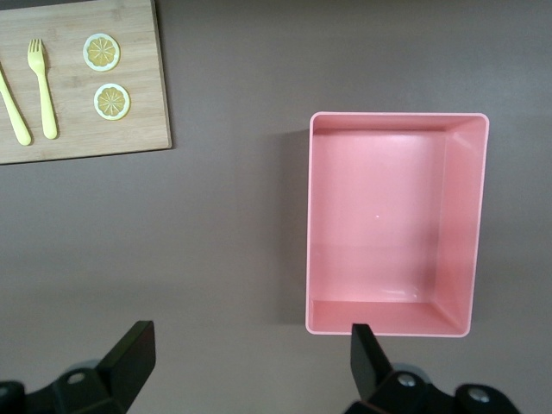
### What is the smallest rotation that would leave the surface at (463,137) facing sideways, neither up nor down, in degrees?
About 2°

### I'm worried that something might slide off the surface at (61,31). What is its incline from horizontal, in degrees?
About 1°

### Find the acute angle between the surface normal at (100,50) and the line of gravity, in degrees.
About 1°

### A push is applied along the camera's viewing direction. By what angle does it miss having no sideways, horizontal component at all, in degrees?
About 8°

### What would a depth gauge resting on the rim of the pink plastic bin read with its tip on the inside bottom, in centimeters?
About 9.6 cm

